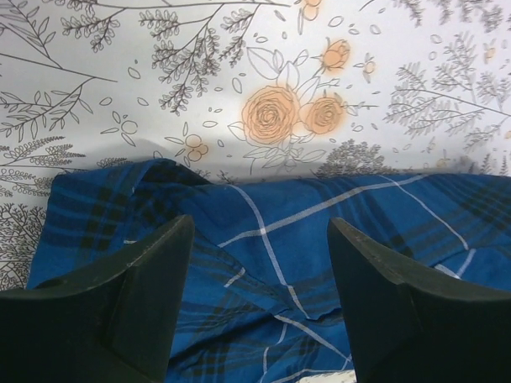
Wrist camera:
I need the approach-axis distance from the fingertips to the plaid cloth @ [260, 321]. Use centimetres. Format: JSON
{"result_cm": 1.5}
